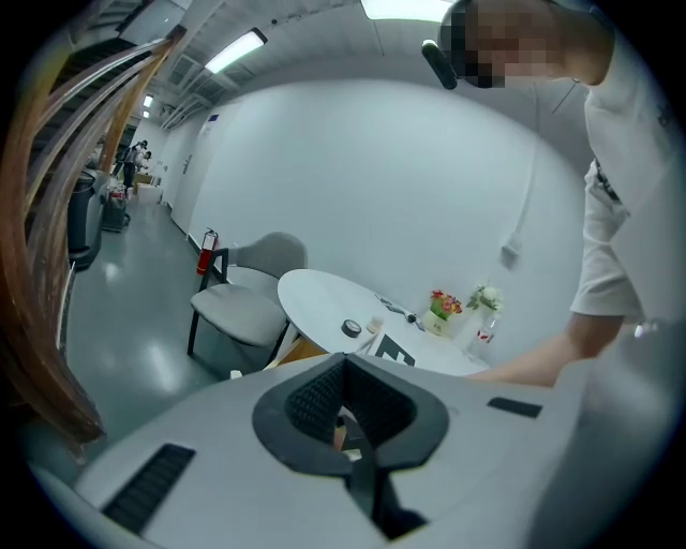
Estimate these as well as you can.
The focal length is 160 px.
i need the depth for the surface at (334, 265)
Answer:
952 mm
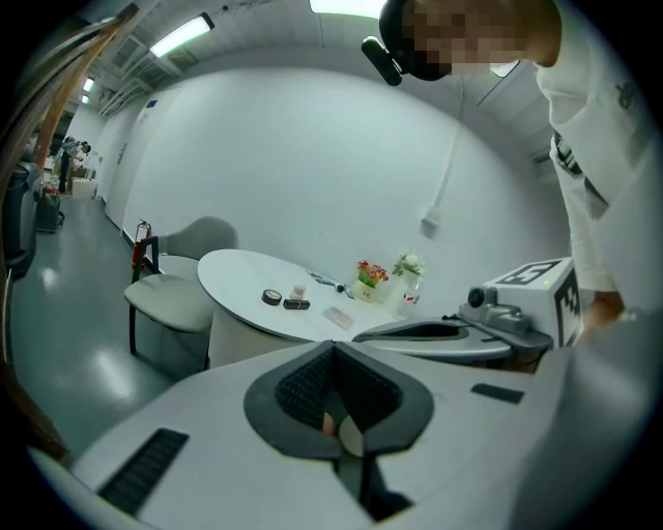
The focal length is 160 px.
i need the depth for the surface at (398, 241)
Answer:
836 mm
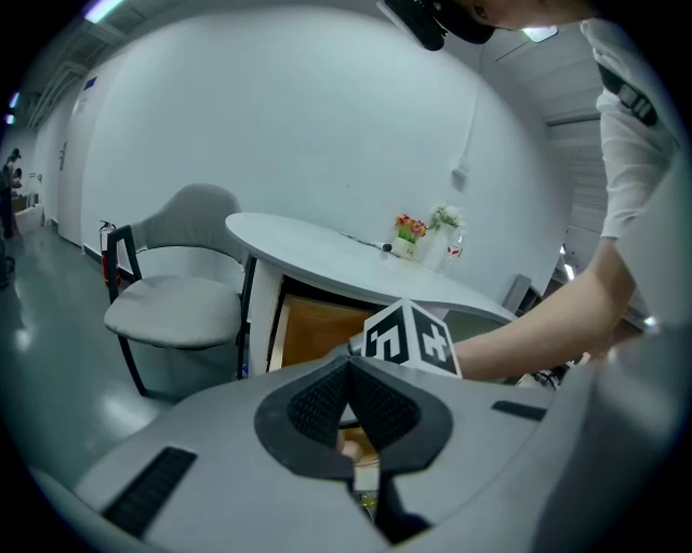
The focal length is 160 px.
i need the depth for the surface at (401, 264)
Answer:
510 mm
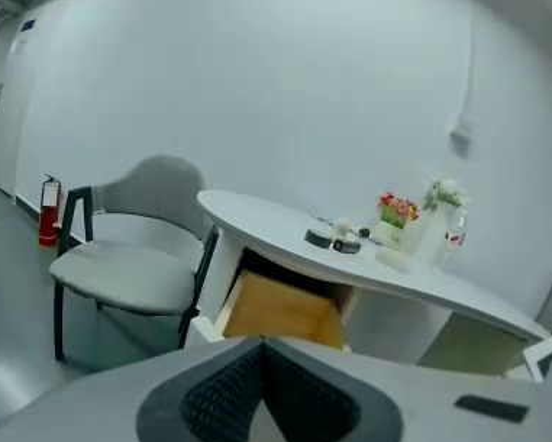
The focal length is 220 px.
i need the depth for the surface at (284, 277)
Answer:
497 mm
